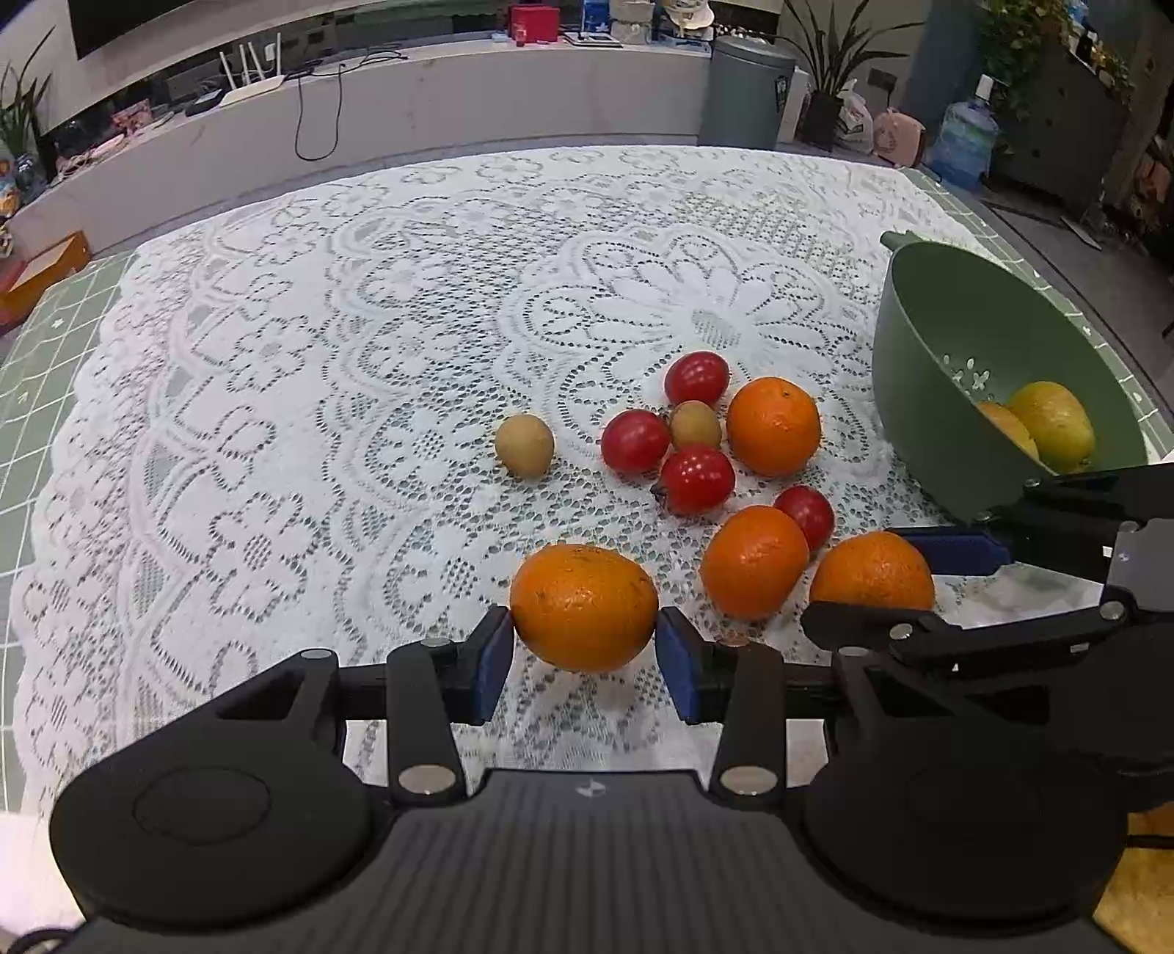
Prompt: Compared to 10 mm, is the tiny red fruit seen at <633, 442> wider?
Response: yep

Prompt: Tell me the distance from the viewpoint to the orange seen at <580, 604>. [millimetres]
Response: 142

Prompt: I need the width of the red tomato seen at <698, 376>. [millimetres]
Response: 32

Prompt: Can you tell how far the green colander seen at <963, 332> is from the camera? [millimetres]
Response: 304

